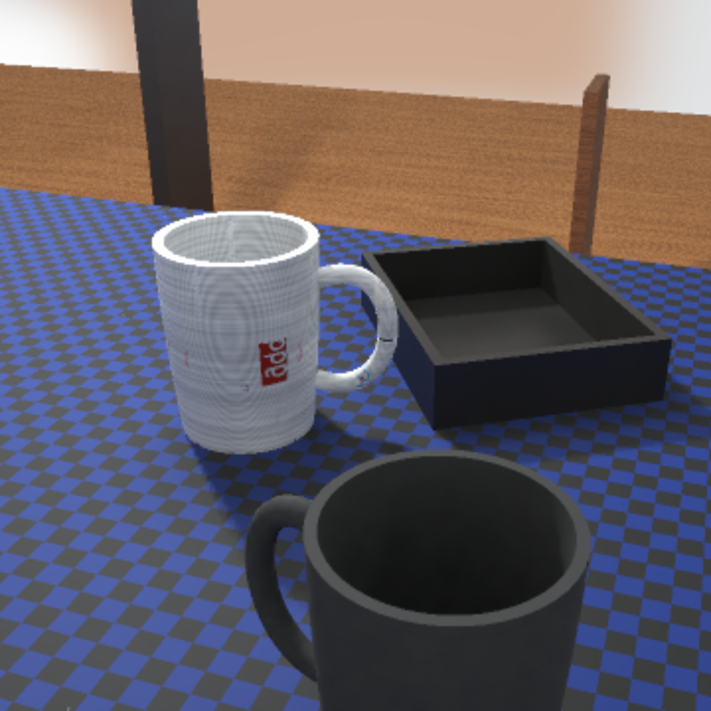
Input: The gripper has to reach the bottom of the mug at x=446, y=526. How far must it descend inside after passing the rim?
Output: Approx. 0.10 m.
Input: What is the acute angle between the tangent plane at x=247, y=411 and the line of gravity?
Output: Approx. 4°.
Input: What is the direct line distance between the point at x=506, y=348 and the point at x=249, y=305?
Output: Approx. 0.20 m.
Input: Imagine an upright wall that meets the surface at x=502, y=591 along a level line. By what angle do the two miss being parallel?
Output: Approx. 4°.
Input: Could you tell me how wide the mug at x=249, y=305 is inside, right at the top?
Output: Approx. 0.07 m.
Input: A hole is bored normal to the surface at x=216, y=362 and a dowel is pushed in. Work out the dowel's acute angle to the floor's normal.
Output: Approx. 87°.
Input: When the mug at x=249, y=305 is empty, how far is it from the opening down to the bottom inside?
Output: Approx. 0.10 m.
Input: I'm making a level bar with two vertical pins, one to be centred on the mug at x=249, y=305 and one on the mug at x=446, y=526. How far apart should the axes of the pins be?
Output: Approx. 0.25 m.
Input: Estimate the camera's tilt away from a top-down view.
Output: Approx. 63°.
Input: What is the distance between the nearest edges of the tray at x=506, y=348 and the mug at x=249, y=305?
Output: Approx. 0.02 m.
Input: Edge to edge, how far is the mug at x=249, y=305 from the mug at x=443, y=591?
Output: Approx. 0.15 m.
